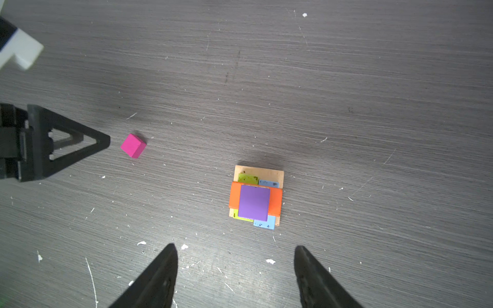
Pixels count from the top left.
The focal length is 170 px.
Query: Which is closer to the gripper's fingertips, the purple block at x=253, y=203 or the orange block at x=276, y=199?
A) the purple block B) the orange block
Result: A
Query: Robot gripper question: is the lime green block at x=248, y=177 within 80mm of the fingertips in a straight line?
A) No B) Yes
Result: A
